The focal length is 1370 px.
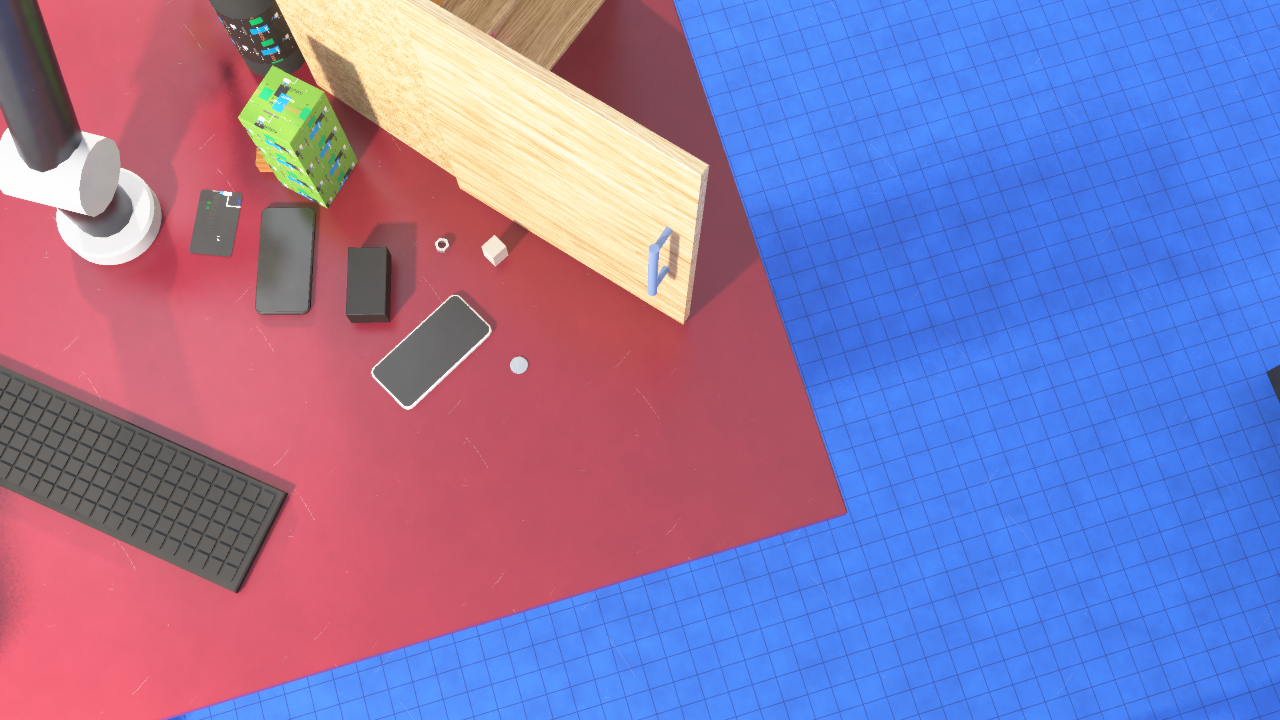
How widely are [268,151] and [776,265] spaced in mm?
1184

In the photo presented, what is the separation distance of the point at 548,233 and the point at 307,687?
1.100m

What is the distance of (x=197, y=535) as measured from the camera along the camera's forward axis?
161.3 centimetres

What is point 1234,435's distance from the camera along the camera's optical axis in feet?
8.188

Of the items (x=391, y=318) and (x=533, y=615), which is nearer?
(x=391, y=318)

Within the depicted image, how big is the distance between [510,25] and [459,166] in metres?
0.252

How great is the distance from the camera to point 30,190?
1.536m

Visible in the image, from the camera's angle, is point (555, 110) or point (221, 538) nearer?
point (555, 110)

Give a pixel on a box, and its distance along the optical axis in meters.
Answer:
(299, 136), 1.558 meters

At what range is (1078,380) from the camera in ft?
8.272

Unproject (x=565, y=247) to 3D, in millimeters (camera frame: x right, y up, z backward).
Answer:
(-93, 140, -1700)

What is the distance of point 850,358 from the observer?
2.530m

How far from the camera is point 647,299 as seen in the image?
1.691m

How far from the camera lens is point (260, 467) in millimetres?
1651

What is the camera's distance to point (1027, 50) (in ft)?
8.842

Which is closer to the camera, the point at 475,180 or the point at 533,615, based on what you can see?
the point at 475,180

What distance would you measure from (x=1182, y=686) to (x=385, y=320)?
156.3 centimetres

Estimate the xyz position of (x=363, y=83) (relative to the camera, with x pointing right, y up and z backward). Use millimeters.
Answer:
(-333, 333, -1644)
